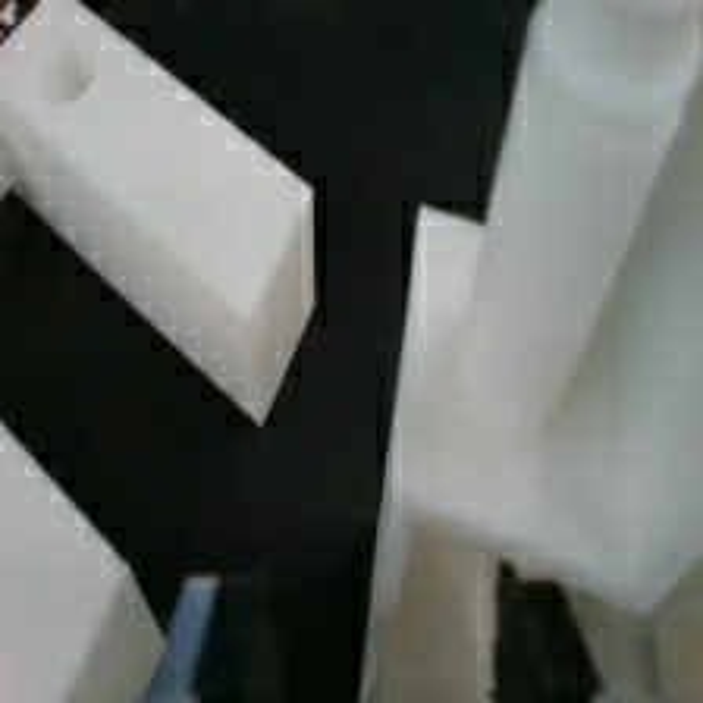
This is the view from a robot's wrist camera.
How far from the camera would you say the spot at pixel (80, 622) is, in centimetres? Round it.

The depth is 10 cm.

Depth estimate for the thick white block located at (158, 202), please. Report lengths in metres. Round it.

I'd estimate 0.13 m.

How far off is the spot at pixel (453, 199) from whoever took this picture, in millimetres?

Around 178 mm.

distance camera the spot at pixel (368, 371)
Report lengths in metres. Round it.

Roughly 0.15 m from the viewpoint.

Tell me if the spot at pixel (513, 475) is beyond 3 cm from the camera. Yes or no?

yes

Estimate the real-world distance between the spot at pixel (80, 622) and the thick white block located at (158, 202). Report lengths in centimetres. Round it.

roughly 6 cm

